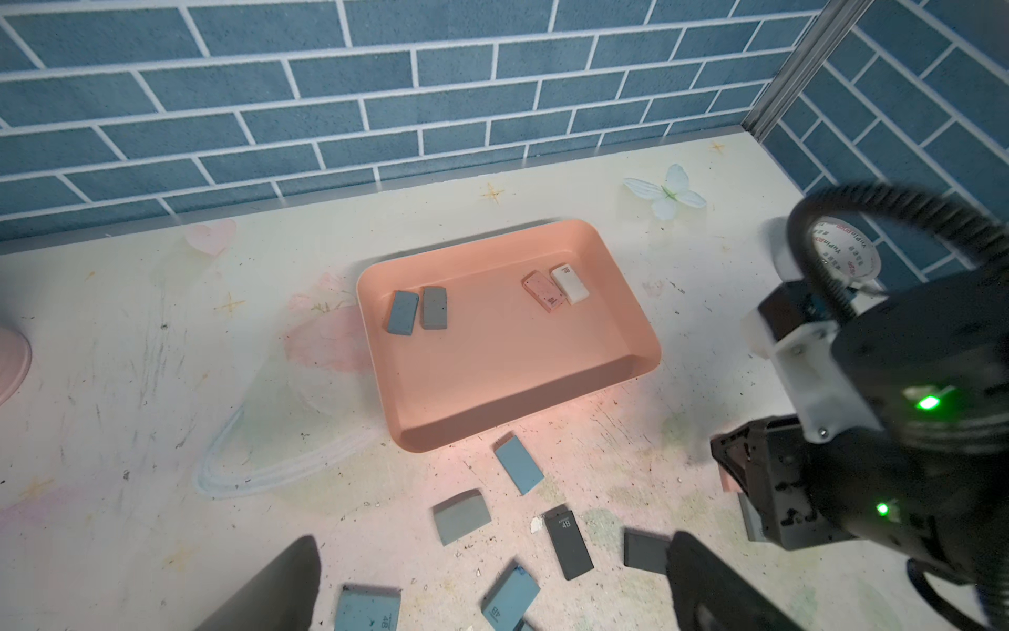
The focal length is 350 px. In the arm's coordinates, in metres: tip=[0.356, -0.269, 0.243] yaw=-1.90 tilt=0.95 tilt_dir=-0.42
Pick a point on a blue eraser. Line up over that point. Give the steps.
Blue eraser: pixel (523, 471)
Going straight down, the gripper lands at: (460, 535)
Offset right in the picture ≈ 0.056 m
Offset up in the picture ≈ 0.048 m
Picture right, in the arm's axes = (cos(yaw), sin(yaw)) = (cos(-1.90), sin(-1.90)) = (-0.323, -0.946)
Picture up, in the arm's axes = (-sin(yaw), cos(yaw)) = (0.946, -0.323)
Move = offset right * picture right + offset up * picture up = 0.056 * (-0.323, -0.946) + 0.048 * (0.946, -0.323) = (0.027, -0.068) m
Target = tip + move = (0.356, -0.269) + (0.027, -0.068) = (0.383, -0.337) m
Length of the move = sqrt(0.027^2 + (-0.068)^2) = 0.073 m
Lined up already (within 0.02 m)? 0.073 >= 0.02, so no
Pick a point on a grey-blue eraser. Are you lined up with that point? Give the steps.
Grey-blue eraser: pixel (404, 305)
Going straight down, the gripper lands at: (460, 535)
Offset right in the picture ≈ -0.067 m
Offset up in the picture ≈ 0.202 m
Picture right, in the arm's axes = (cos(yaw), sin(yaw)) = (cos(-1.90), sin(-1.90)) = (-0.323, -0.946)
Picture up, in the arm's axes = (-sin(yaw), cos(yaw)) = (0.946, -0.323)
Move = offset right * picture right + offset up * picture up = -0.067 * (-0.323, -0.946) + 0.202 * (0.946, -0.323) = (0.213, -0.002) m
Target = tip + move = (0.356, -0.269) + (0.213, -0.002) = (0.569, -0.271) m
Length of the move = sqrt(0.213^2 + (-0.002)^2) = 0.213 m
Lined up (within 0.02 m)? 0.213 >= 0.02, so no
